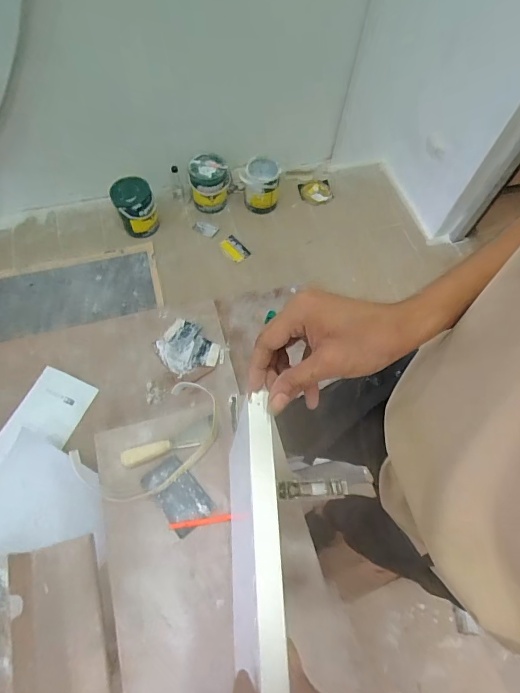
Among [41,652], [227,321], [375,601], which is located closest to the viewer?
[41,652]

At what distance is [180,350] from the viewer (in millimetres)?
1530

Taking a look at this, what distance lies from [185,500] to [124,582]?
0.456ft

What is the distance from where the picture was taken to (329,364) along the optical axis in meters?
0.308

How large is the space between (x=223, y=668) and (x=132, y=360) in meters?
1.326

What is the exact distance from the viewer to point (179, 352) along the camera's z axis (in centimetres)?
152.7

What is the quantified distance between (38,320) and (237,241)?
0.956 metres

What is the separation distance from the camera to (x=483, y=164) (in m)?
1.780

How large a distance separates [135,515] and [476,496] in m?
0.500

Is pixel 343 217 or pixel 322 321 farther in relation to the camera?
pixel 343 217

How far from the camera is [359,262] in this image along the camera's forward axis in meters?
2.044

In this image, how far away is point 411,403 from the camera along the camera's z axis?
385 mm

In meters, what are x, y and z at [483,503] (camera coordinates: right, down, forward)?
(0.177, 0.124, 0.309)

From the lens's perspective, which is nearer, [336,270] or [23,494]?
[23,494]

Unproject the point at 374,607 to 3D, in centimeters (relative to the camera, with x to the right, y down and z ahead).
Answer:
(20.9, 47.7, 71.3)

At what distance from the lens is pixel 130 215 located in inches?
67.44

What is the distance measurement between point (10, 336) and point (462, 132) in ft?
7.175

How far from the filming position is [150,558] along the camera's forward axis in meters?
0.595

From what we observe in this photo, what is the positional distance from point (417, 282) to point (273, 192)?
87.6 centimetres

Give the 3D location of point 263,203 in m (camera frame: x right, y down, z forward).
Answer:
(0.018, -0.704, 1.922)

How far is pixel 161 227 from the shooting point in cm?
184.7

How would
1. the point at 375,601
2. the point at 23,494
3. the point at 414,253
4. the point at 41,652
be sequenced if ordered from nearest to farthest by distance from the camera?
the point at 41,652
the point at 375,601
the point at 23,494
the point at 414,253

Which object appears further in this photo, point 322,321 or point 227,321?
point 227,321
